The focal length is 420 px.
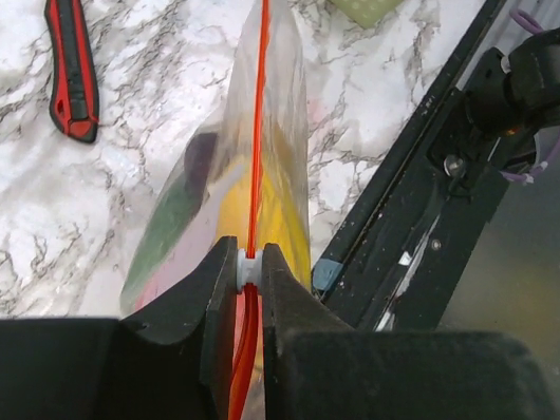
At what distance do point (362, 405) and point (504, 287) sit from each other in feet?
1.775

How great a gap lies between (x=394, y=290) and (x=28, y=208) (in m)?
0.360

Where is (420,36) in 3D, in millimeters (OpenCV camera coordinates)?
(174, -217, 515)

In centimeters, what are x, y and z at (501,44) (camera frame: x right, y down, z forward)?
(30.0, -22.4, 56.2)

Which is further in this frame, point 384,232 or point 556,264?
point 556,264

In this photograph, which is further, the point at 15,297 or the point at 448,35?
the point at 448,35

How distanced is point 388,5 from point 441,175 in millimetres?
198

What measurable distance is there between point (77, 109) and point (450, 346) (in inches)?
14.68

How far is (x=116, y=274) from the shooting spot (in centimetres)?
35.2

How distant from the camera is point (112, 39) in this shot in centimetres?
38.0

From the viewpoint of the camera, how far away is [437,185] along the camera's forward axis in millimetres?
487

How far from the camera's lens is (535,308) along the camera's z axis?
20.07 inches

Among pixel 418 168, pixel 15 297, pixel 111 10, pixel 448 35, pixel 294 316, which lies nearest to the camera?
pixel 294 316

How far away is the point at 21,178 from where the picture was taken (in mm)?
336

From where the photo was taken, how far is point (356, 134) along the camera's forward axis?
1.507 ft

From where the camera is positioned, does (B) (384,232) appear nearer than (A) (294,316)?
No

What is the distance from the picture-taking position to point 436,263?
1.536ft

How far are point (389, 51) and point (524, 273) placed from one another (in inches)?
12.44

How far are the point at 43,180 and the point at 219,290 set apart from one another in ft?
1.027

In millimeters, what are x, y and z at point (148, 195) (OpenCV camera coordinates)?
(-119, -13, 371)

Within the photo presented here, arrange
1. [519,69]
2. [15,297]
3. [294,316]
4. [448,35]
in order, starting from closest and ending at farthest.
[294,316], [15,297], [519,69], [448,35]

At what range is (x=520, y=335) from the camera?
19.50 inches

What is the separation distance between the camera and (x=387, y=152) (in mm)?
470
